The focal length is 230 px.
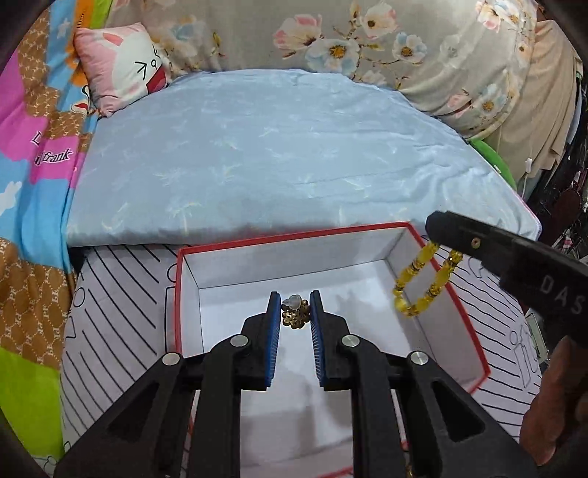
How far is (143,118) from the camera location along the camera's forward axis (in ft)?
1.267

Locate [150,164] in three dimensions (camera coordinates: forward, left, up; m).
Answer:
(0.272, 0.212, 0.109)

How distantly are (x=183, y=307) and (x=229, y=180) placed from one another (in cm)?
17.3

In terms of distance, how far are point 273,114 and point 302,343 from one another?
1.458 ft

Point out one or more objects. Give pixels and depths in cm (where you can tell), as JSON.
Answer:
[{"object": "pale charm", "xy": [295, 301], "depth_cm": 12.6}, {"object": "light blue quilt", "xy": [279, 157], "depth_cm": 31.7}, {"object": "pink rabbit pillow", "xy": [121, 66]}, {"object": "floral grey blanket", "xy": [404, 44]}, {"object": "yellow bead bracelet", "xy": [422, 283]}, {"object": "red-rimmed white box", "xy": [183, 294], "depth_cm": 15.3}]

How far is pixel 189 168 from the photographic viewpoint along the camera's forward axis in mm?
273

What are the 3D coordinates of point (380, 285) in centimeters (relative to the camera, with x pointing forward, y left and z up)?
(23.8, -9.7, -5.3)

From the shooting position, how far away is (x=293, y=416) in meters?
0.144

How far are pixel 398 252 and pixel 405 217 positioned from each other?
0.062 m

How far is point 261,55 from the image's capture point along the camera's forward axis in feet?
2.177

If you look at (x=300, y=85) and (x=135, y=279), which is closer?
(x=135, y=279)

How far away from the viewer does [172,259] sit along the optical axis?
0.225 metres

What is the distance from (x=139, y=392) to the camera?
4.6cm

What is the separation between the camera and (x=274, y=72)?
2.280 feet

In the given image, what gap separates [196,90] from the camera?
0.542m

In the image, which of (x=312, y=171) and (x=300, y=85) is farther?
(x=300, y=85)

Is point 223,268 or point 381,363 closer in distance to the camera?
point 381,363

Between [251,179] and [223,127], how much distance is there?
173 mm
